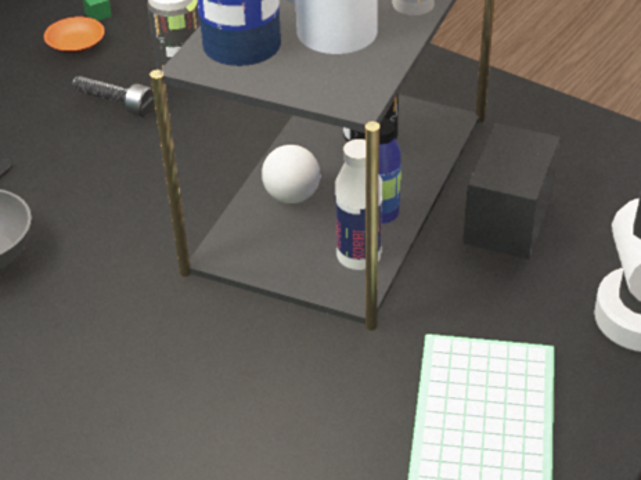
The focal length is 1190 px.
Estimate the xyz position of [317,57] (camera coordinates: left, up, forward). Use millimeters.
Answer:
(3, 175, 1144)

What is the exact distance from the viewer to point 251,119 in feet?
4.940

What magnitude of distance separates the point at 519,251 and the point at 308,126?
1.076 feet

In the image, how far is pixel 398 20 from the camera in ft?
3.899

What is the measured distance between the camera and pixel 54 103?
153.9cm

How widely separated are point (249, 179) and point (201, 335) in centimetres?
24.1

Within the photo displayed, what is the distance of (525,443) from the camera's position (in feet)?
3.640

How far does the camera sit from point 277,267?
1.297 metres

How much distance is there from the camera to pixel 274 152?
134.5 cm

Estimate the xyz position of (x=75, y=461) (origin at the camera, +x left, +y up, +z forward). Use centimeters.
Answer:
(22.9, -20.7, 112.9)

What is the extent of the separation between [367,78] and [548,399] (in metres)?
0.355

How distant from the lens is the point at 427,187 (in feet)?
4.555

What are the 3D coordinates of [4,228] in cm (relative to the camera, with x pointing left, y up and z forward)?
(35.2, 1.2, 135.4)

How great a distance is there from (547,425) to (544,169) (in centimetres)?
30.0

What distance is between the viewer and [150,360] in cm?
121.8

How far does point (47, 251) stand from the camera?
4.394 feet
